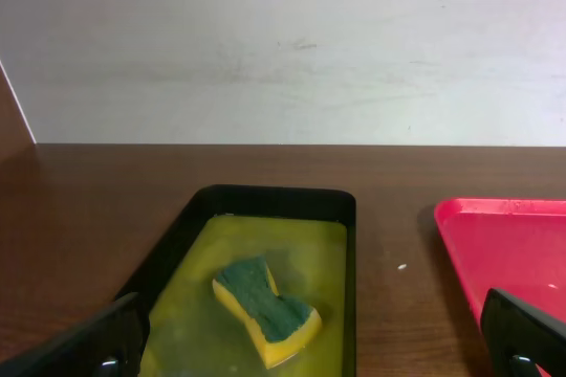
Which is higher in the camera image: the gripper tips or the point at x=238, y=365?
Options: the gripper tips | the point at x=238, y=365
the gripper tips
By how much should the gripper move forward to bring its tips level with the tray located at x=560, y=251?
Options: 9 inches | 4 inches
9 inches
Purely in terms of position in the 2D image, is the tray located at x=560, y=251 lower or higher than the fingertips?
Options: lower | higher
higher
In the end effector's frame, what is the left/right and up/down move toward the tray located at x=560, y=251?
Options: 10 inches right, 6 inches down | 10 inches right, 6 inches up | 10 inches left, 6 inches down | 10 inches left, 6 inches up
10 inches right, 6 inches down
